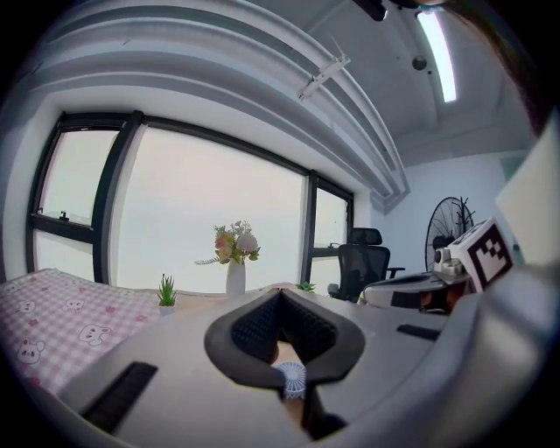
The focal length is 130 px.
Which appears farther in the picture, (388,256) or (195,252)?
(388,256)

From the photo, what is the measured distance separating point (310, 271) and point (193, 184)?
1.33m

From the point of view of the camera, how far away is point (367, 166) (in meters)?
1.50

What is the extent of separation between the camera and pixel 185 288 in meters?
0.78

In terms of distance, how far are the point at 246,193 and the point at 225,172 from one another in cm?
24.2

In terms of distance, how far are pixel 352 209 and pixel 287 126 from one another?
5.045ft

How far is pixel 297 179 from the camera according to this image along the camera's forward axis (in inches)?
55.00

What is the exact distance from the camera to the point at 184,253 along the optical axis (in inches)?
31.49

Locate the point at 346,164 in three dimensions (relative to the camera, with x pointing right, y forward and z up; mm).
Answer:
(775, 1368, 692)

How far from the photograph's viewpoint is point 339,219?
176.6cm

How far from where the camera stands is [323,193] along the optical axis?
1.57m

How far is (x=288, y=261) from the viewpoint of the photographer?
128.2 centimetres

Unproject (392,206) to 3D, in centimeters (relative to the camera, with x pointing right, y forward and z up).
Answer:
(220.1, 212.9, 34.0)

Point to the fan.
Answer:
(291, 378)

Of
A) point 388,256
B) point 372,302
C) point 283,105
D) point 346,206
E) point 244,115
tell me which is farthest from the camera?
point 346,206

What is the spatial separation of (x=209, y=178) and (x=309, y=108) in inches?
37.91

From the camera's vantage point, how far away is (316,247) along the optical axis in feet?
4.86

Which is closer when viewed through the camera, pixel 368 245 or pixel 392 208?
pixel 368 245
